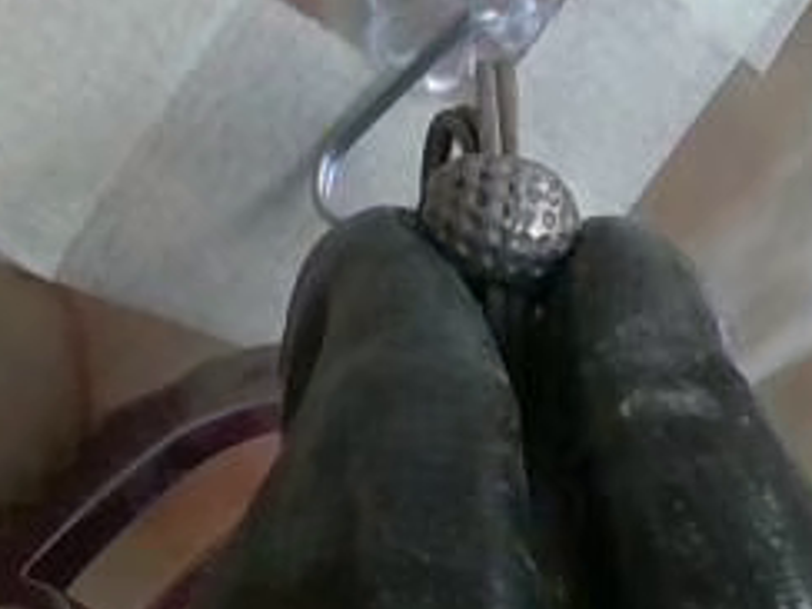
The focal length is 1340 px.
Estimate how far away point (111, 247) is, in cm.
12.1
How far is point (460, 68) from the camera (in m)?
0.131
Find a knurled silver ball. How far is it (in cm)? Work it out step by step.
Position in the image: (497, 211)
Endpoints: (420, 217), (577, 217)
Apparent size = 577 − 420 = 157 px
Physical size ≈ 1.4 cm
Distance = focal length × physical size / apparent size = 1340 × 1.4 / 157 = 11.9 cm
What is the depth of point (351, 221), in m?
0.111
